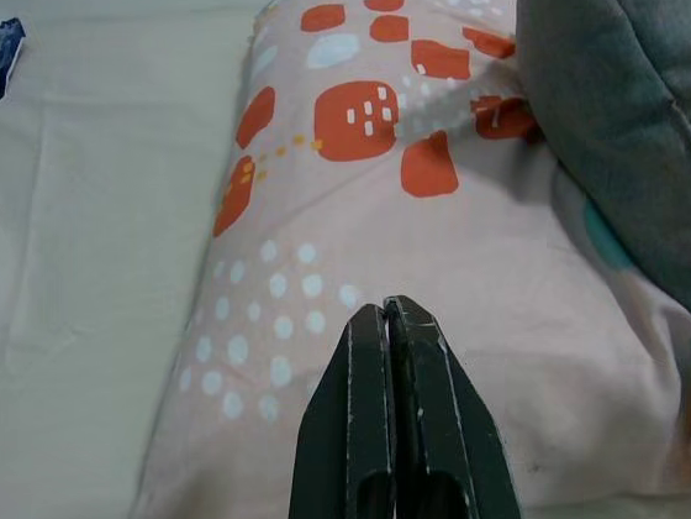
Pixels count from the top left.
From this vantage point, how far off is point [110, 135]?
60.6cm
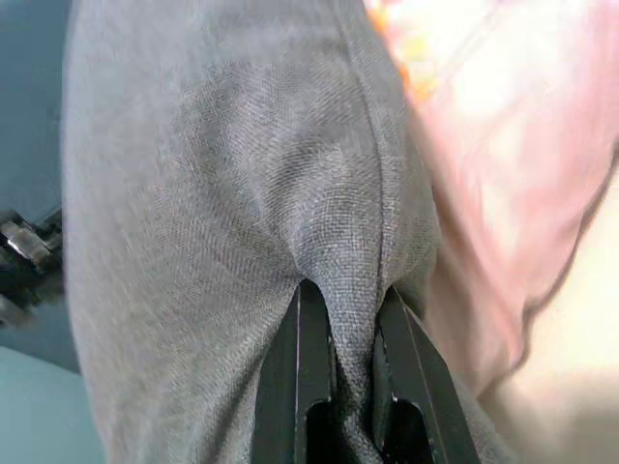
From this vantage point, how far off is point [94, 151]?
14.9cm
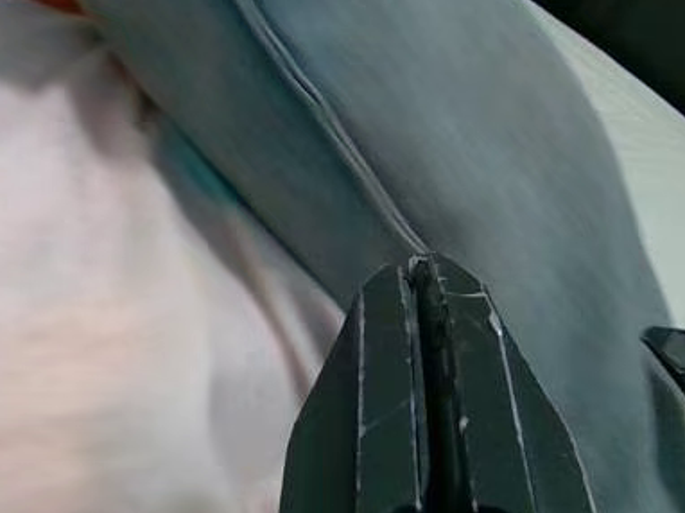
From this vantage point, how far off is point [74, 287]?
19.1cm
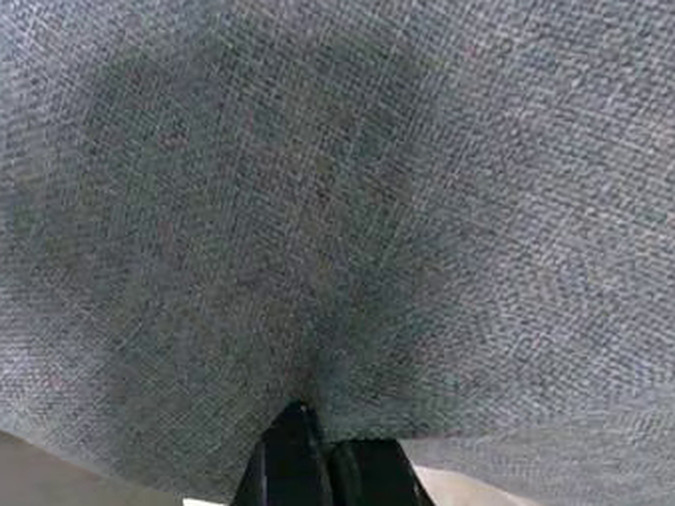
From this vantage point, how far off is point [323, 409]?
9.5cm
